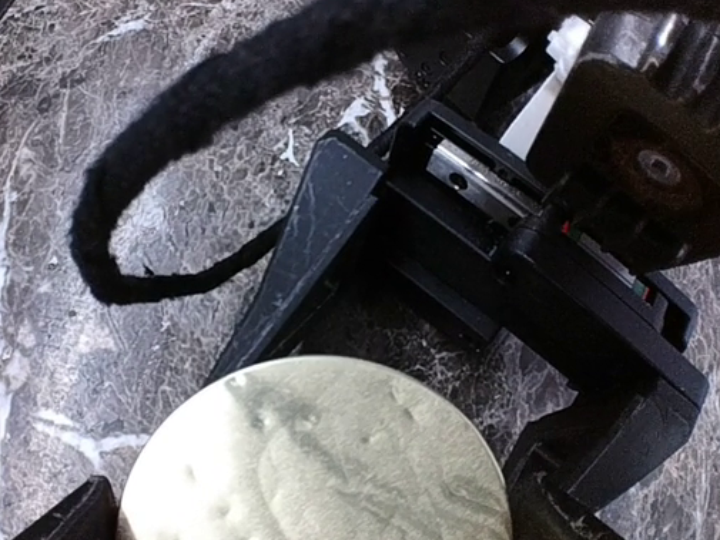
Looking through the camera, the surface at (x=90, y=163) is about 17.9 cm away.
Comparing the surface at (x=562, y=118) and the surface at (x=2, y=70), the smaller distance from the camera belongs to the surface at (x=562, y=118).
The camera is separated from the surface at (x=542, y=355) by 14.2 cm.
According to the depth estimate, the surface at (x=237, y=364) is 11.3 cm from the camera.
